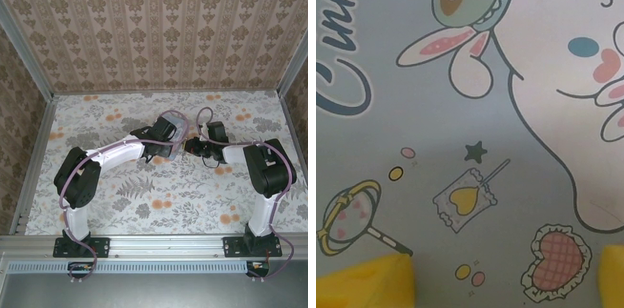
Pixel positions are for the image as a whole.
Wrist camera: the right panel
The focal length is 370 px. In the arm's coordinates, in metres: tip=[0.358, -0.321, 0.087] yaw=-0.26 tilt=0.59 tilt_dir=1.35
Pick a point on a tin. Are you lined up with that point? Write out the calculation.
Tin: pixel (383, 46)
Spot straight below the gripper: (507, 269)
Error right in the image ~ -0.033 m
Error up in the image ~ 0.058 m
Image right, in the arm's axes = (cos(yaw), sin(yaw)) = (cos(-0.26), sin(-0.26)) = (0.966, -0.257)
Image up, in the arm's axes = (-sin(yaw), cos(yaw)) = (0.257, 0.966)
Move = error right * image right + error up * image up = -0.033 * (0.966, -0.257) + 0.058 * (0.257, 0.966) = (-0.017, 0.065) m
Target = tip + move = (0.358, -0.321) + (-0.017, 0.065) = (0.341, -0.256) m
Length of the move = sqrt((-0.017)**2 + 0.065**2) = 0.067 m
Lined up (within 0.02 m)? 0.067 >= 0.02, so no
